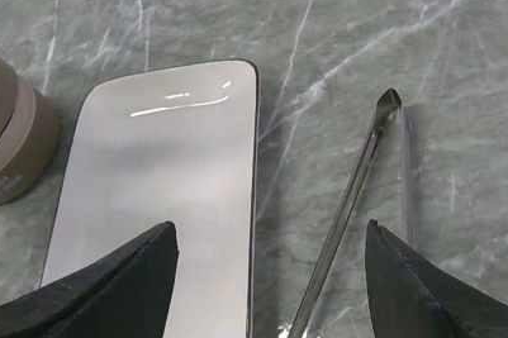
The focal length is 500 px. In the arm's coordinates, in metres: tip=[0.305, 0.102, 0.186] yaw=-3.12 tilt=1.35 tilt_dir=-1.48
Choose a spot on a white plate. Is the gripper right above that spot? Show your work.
White plate: at (165, 139)
Going straight down, the gripper lands at: (362, 332)
Gap right in the picture ≈ -0.145 m
Gap up in the picture ≈ 0.150 m
Picture right, in the arm's axes = (cos(yaw), sin(yaw)) = (cos(-3.12), sin(-3.12)) = (-1.000, -0.022)
Picture up, in the arm's axes = (-sin(yaw), cos(yaw)) = (0.022, -1.000)
Move = gap right × picture right + gap up × picture up = -0.145 × (-1.000, -0.022) + 0.150 × (0.022, -1.000) = (0.148, -0.147) m
Goal = tip + move = (0.305, 0.102) + (0.148, -0.147) = (0.453, -0.045) m
Length of the move = √(0.148² + (-0.147)²) = 0.209 m
Lined up (within 0.02 m)? 0.209 ≥ 0.02, so no
